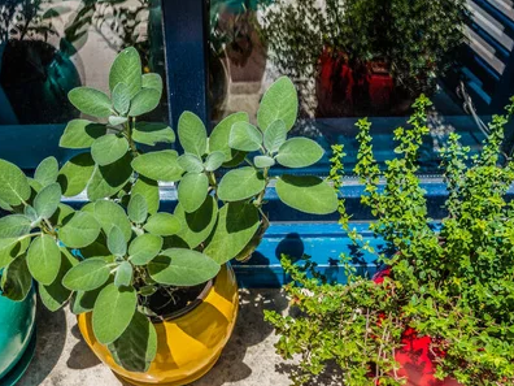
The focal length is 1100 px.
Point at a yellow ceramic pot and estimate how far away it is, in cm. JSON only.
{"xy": [182, 338], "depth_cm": 107.7}
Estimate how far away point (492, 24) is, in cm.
108.8
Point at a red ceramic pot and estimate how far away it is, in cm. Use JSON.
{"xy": [426, 369], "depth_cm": 105.9}
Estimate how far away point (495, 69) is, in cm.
111.4
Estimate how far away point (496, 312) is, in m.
1.028
